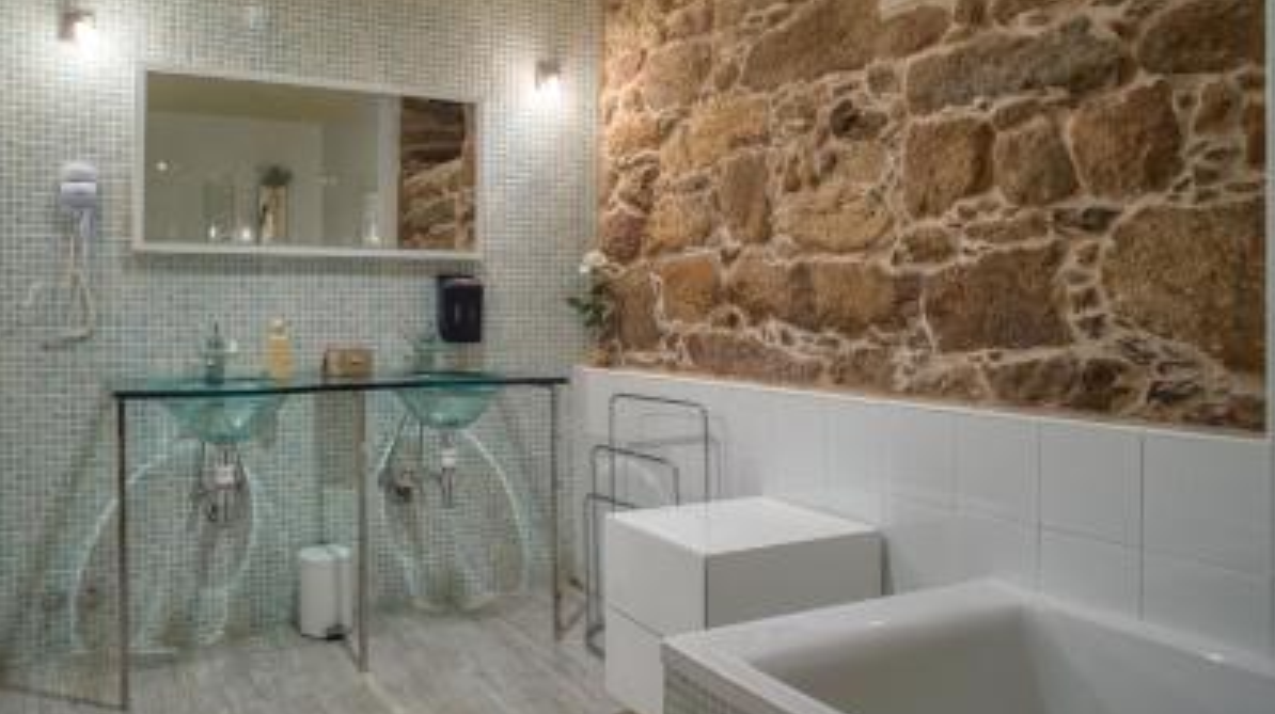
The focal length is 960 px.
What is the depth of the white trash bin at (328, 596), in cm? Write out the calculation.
Edge pixels: (325, 543), (325, 639)
Actual size ≈ 31.9 cm
Size in the image = 639 − 543 = 96 px
Distance from the camera = focal length × actual size / size in the image = 960 × 31.9 / 96 = 319.0 cm
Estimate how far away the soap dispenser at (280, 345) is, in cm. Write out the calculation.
Edge pixels: (277, 318), (279, 379)
Actual size ≈ 19.6 cm
Size in the image = √((279 − 277)² + (379 − 318)²) = 61 px
Distance from the camera = focal length × actual size / size in the image = 960 × 19.6 / 61 = 308.5 cm
